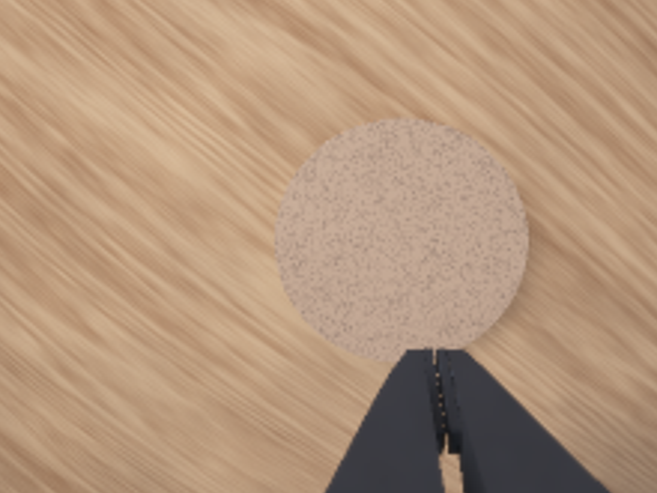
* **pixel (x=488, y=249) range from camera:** 22.9 cm.
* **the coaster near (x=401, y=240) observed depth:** 23.1 cm.
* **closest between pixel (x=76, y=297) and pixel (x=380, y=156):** Pixel (x=380, y=156).
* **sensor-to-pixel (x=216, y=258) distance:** 24.5 cm.
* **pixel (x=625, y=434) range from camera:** 25.1 cm.
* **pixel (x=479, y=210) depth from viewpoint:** 22.5 cm.
